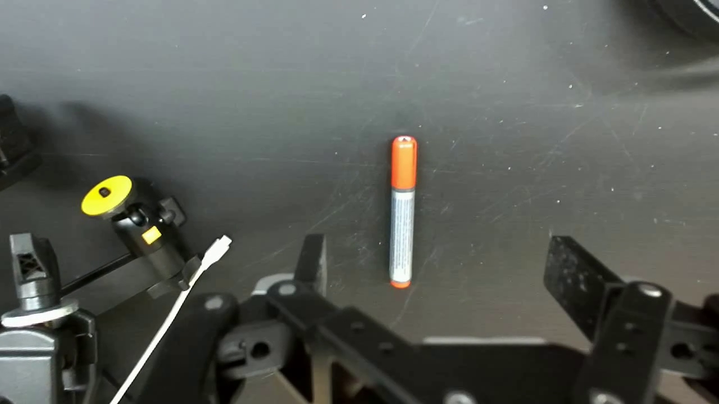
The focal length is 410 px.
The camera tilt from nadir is 27 degrees.
